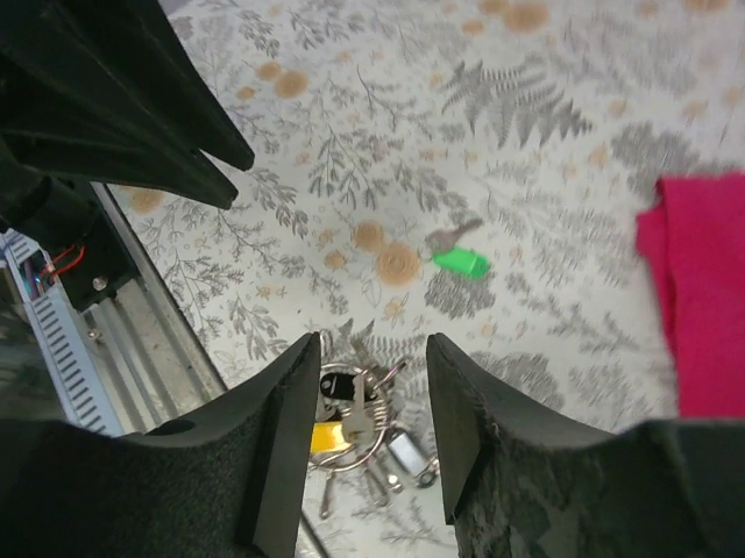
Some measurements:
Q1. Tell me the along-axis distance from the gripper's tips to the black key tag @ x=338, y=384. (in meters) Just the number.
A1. 0.092

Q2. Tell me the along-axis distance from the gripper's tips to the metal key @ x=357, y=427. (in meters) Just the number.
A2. 0.057

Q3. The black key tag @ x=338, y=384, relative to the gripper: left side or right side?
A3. left

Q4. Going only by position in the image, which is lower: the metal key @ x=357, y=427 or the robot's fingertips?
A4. The metal key @ x=357, y=427

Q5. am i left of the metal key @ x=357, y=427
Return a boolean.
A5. False

